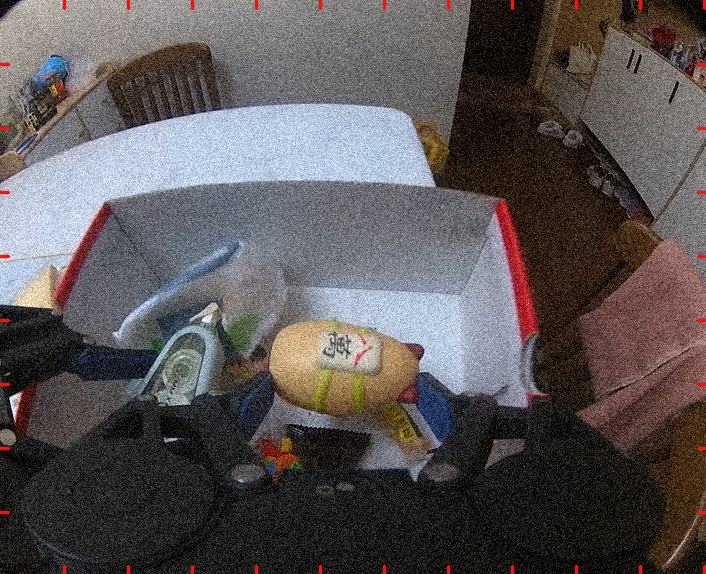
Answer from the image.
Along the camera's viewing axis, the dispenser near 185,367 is 16 centimetres out.
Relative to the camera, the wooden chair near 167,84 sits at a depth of 89 centimetres.
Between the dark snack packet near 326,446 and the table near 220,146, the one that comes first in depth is the dark snack packet.
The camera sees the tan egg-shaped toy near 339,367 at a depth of 13 centimetres.
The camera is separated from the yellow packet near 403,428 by 20 centimetres.
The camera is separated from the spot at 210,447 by 6 centimetres.
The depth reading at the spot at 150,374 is 16 centimetres.
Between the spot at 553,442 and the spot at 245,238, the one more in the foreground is the spot at 553,442.
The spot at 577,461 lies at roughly 5 centimetres from the camera.
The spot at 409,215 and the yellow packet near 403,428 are 13 centimetres apart.
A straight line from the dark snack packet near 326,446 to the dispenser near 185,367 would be 10 centimetres long.
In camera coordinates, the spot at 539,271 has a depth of 117 centimetres.
